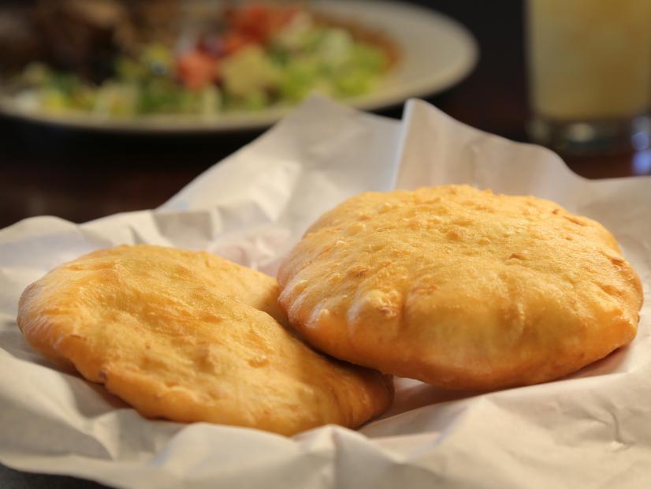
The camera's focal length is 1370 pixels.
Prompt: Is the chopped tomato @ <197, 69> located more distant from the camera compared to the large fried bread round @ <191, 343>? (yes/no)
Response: Yes

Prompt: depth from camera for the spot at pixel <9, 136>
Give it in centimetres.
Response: Close to 78.7 centimetres.

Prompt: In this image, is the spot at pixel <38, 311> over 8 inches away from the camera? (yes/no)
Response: Yes

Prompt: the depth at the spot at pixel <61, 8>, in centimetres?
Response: Looks like 91.7 centimetres.

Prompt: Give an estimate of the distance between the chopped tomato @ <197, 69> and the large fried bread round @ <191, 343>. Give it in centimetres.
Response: Roughly 42.2 centimetres.

